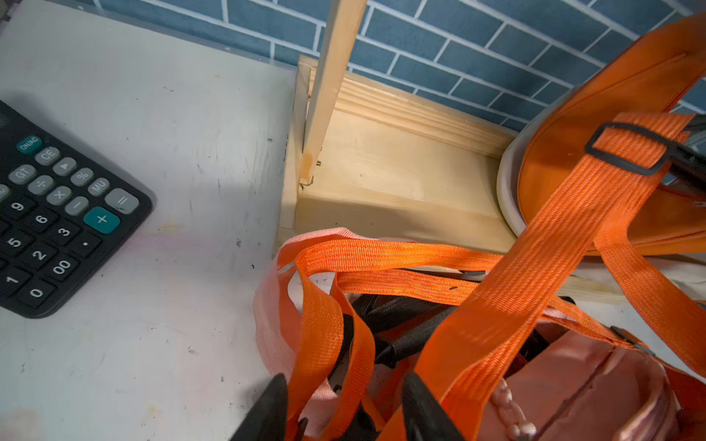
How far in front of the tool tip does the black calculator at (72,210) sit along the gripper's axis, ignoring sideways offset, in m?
0.128 m.
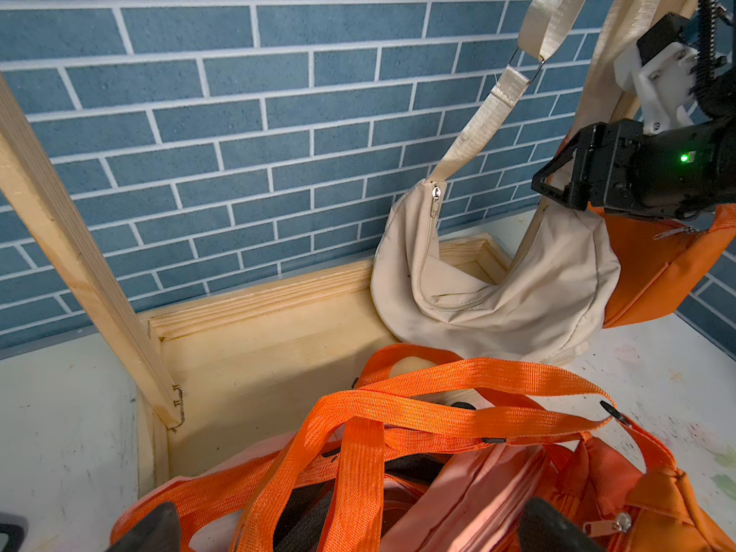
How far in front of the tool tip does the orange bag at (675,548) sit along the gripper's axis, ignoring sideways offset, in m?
0.047 m.
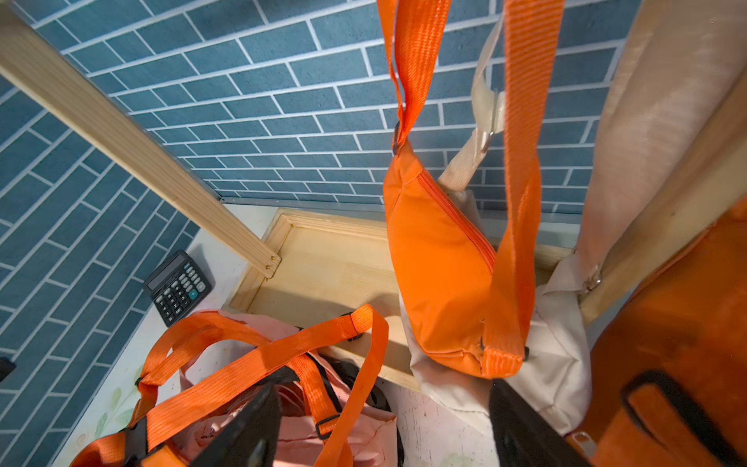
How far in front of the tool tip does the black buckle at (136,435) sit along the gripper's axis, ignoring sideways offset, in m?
0.118 m.
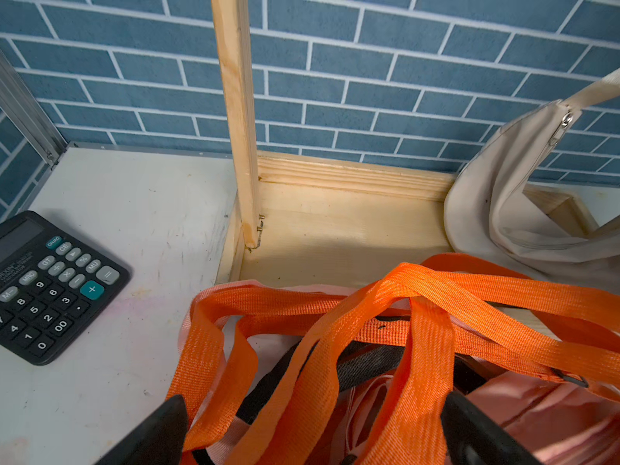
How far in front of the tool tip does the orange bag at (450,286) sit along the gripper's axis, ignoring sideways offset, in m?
0.126 m.
